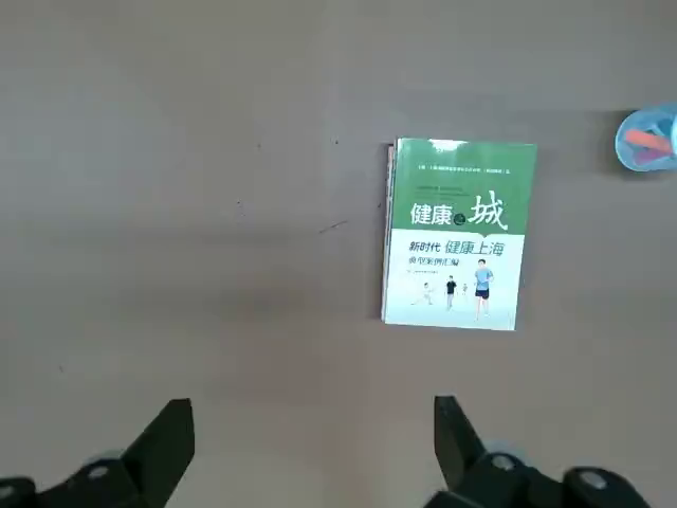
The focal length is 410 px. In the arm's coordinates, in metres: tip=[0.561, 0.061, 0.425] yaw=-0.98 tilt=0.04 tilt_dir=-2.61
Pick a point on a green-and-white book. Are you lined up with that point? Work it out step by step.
Green-and-white book: pixel (459, 236)
Where the gripper would land: (335, 249)
Error right in the picture: about 0.160 m
Error up in the picture: about 0.021 m
Picture right, in the arm's axes = (cos(yaw), sin(yaw)) = (cos(-0.98), sin(-0.98)) = (0.557, -0.830)
Picture up, in the arm's axes = (-sin(yaw), cos(yaw)) = (0.830, 0.557)
Move = error right * picture right + error up * picture up = 0.160 * (0.557, -0.830) + 0.021 * (0.830, 0.557) = (0.107, -0.121) m
Goal = tip + move = (0.561, 0.061) + (0.107, -0.121) = (0.668, -0.060) m
Length of the move = sqrt(0.107^2 + (-0.121)^2) = 0.162 m
Lined up (within 0.02 m)? 0.162 >= 0.02, so no
